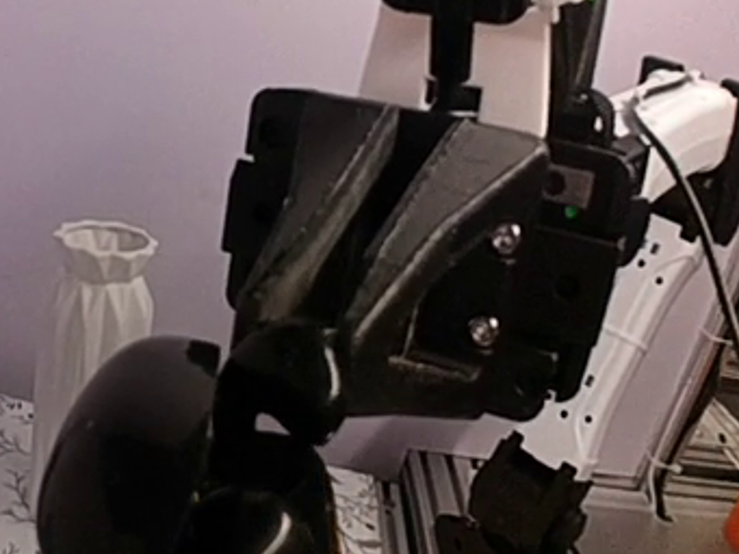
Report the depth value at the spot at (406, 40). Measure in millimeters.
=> About 187 mm.
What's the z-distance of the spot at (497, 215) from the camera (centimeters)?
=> About 15 cm.
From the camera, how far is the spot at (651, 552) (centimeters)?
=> About 70 cm.
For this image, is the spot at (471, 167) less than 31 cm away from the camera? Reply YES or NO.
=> YES.
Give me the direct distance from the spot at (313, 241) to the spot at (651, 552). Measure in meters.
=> About 0.71 m.
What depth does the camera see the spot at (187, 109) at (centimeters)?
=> About 64 cm.
